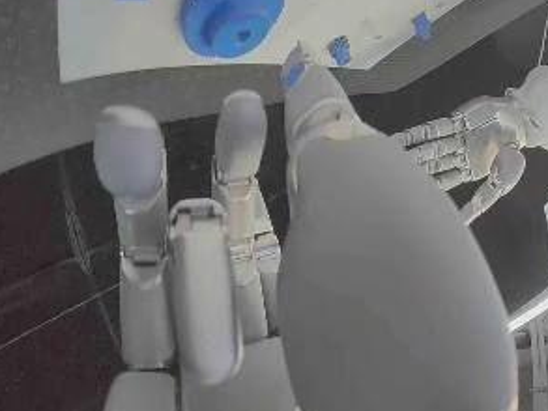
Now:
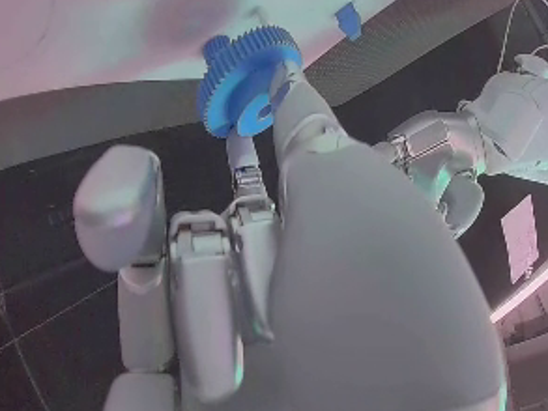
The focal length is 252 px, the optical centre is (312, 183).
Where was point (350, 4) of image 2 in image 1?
[423, 13]
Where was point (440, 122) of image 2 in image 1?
[490, 104]
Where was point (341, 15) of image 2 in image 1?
[416, 21]
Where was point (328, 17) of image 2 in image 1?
[407, 22]
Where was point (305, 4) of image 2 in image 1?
[396, 15]
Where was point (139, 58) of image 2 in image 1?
[292, 46]
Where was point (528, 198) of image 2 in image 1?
out of view
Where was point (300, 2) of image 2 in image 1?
[393, 14]
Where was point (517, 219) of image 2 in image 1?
out of view
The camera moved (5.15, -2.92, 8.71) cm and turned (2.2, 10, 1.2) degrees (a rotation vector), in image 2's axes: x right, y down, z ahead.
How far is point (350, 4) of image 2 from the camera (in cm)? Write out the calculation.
In image 1: (423, 13)
Lens distortion: too large to triangulate
Depth ~ 20.8 cm
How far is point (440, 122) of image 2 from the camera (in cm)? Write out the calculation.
In image 1: (490, 104)
Lens distortion: too large to triangulate
Depth ~ 21.9 cm
